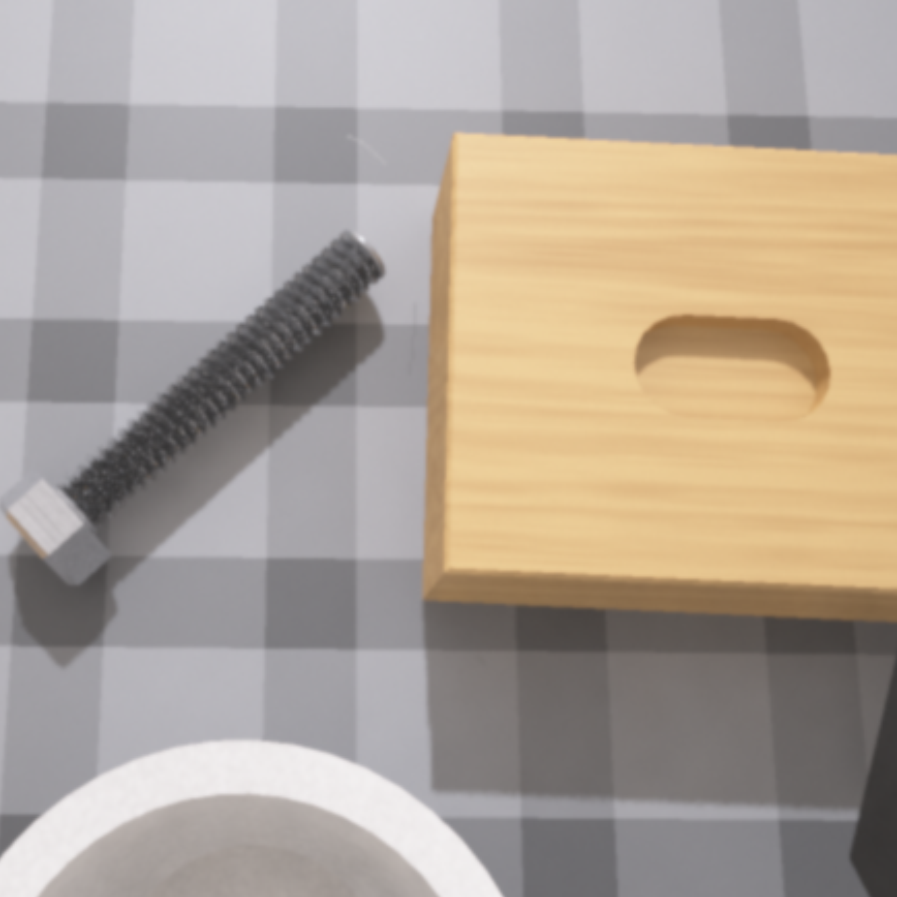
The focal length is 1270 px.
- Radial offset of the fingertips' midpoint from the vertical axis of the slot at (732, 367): 6.1 centimetres
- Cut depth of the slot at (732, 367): 0.4 centimetres
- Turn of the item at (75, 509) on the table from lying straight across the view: 45°
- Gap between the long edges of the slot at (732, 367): 1.2 centimetres
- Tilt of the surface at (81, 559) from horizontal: 60°
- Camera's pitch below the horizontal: 75°
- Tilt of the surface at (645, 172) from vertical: 90°
